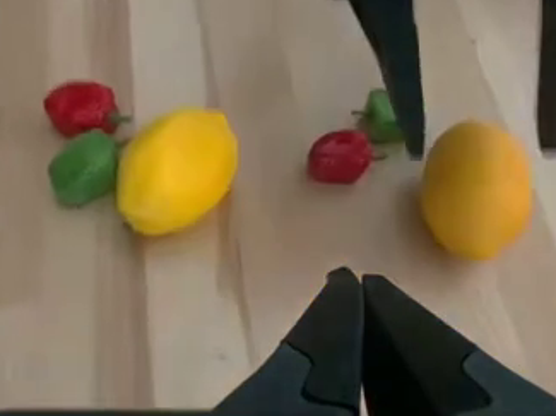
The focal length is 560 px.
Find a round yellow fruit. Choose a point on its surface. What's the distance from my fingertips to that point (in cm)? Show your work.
Where the fingertips would meet: at (365, 294), depth ≈ 10.9 cm
Round yellow fruit: at (178, 160), depth ≈ 25.1 cm
Forward = object depth − fingertip depth = 25.1 − 10.9 = 14.2 cm
Right of the fingertips ≈ -7.0 cm
Down from the fingertips ≈ -3.6 cm
Distance = √(forward² + right² + down²) = √(14.2² + (-7.0)² + (-3.6)²) = 16.2 cm
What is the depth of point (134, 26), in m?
0.338
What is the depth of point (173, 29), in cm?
34.3
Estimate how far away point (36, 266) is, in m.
0.258
